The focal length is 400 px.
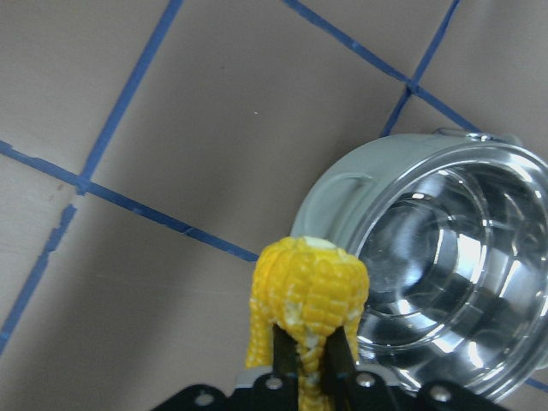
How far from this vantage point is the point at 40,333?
0.366 meters

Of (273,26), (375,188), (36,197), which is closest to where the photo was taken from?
(375,188)

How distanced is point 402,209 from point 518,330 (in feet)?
0.514

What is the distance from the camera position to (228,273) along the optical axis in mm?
405

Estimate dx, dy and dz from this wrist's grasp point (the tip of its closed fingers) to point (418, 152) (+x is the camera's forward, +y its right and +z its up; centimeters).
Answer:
(14.0, 9.5, 9.8)

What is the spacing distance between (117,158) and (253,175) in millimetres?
126

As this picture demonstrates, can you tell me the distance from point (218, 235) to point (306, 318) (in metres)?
0.264

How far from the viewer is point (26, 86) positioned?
0.330 metres

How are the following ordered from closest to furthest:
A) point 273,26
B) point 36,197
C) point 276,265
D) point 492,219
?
1. point 276,265
2. point 36,197
3. point 273,26
4. point 492,219

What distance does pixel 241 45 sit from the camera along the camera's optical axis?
37.1 centimetres

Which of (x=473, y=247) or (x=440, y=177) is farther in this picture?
(x=473, y=247)

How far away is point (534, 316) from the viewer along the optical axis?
14.57 inches

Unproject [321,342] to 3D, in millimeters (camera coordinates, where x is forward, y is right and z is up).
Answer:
(142, 16, -48)

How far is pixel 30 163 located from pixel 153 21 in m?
0.163

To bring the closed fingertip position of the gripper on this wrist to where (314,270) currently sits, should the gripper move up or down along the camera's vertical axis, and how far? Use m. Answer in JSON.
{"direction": "up", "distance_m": 0.034}

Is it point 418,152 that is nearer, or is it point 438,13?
point 418,152

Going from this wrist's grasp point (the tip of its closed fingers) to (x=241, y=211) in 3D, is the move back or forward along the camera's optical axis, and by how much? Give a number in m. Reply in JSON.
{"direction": "forward", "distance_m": 0.237}

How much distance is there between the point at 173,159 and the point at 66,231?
115 mm

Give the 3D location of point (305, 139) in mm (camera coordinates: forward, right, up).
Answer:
(403, 29, 69)

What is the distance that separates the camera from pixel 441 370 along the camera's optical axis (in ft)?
1.268

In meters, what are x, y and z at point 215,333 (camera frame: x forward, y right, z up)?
(0.412, -0.063, -0.131)

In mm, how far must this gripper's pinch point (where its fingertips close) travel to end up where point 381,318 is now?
278

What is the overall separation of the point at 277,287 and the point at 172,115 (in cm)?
26.5

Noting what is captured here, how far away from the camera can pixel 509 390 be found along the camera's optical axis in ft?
1.172

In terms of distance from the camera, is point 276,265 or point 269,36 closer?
point 276,265

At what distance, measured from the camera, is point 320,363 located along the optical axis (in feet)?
0.469

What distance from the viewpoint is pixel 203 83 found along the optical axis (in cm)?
36.8
